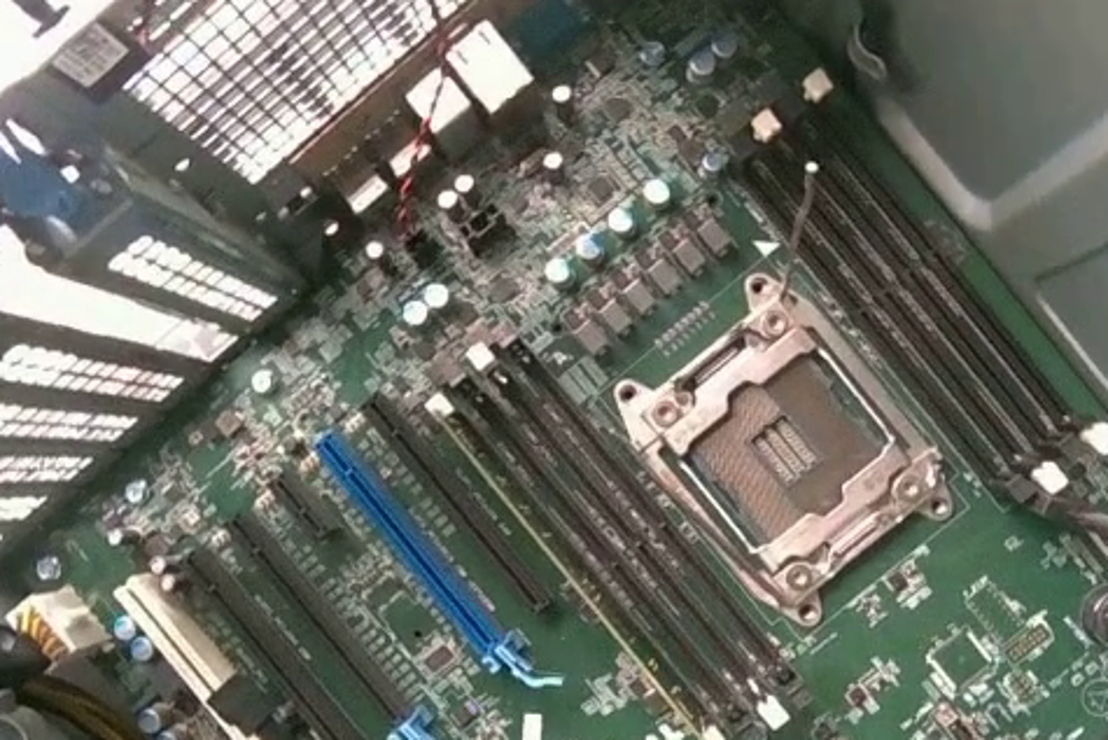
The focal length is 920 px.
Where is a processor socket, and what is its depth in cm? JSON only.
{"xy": [775, 437], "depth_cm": 30.8}
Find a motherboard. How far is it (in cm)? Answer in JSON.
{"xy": [656, 444], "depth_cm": 31.0}
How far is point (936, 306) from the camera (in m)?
0.303
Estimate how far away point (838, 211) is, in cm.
30.6
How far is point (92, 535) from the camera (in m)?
0.319
